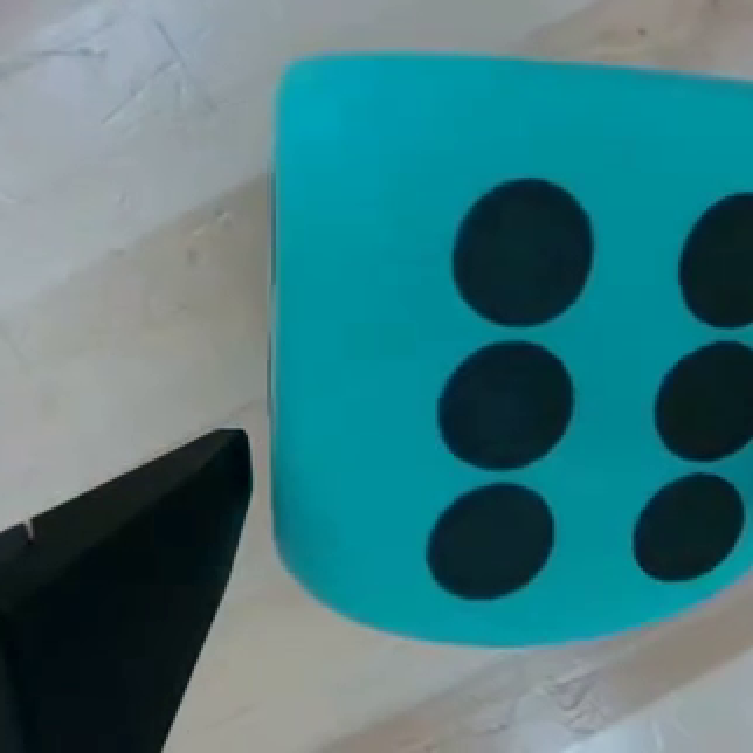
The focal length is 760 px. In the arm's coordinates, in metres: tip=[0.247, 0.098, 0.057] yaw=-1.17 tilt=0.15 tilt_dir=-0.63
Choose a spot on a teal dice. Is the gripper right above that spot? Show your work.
Teal dice: pixel (571, 258)
Going straight down, the gripper lands at: (528, 463)
Offset right in the picture ≈ 0.002 m
Offset up in the picture ≈ 0.032 m
Picture right, in the arm's axes = (cos(yaw), sin(yaw)) = (cos(-1.17), sin(-1.17)) = (0.390, -0.921)
Picture up, in the arm's axes = (-sin(yaw), cos(yaw)) = (0.921, 0.390)
Move = offset right × picture right + offset up × picture up = 0.002 × (0.390, -0.921) + 0.032 × (0.921, 0.390) = (0.030, 0.011) m
Goal = tip + move = (0.247, 0.098) + (0.030, 0.011) = (0.277, 0.109) m
Length of the move = √(0.030² + 0.011²) = 0.032 m
Lined up (within 0.02 m)? 0.032 ≥ 0.02, so no
